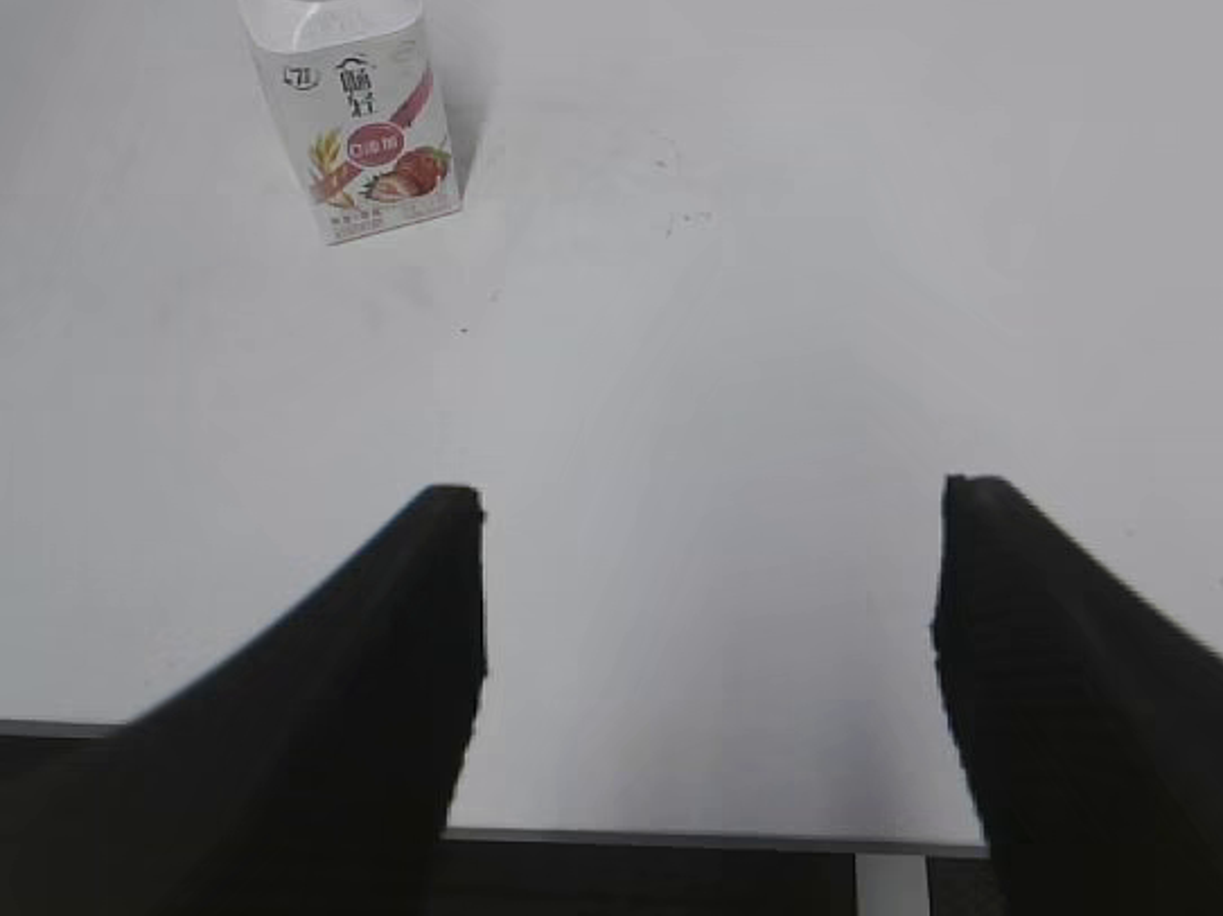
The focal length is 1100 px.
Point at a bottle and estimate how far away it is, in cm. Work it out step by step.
Position in the image: (350, 113)
Opposite edges: (258, 78), (422, 34)
Size in pixels = sqrt((422 - 258)^2 + (78 - 34)^2) = 170 px
Real size ≈ 5.4 cm
Distance from the camera = focal length * real size / size in pixels = 1100 * 5.4 / 170 = 34.9 cm
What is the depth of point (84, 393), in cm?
38.4
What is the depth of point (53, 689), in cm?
32.6
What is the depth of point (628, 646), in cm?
34.6
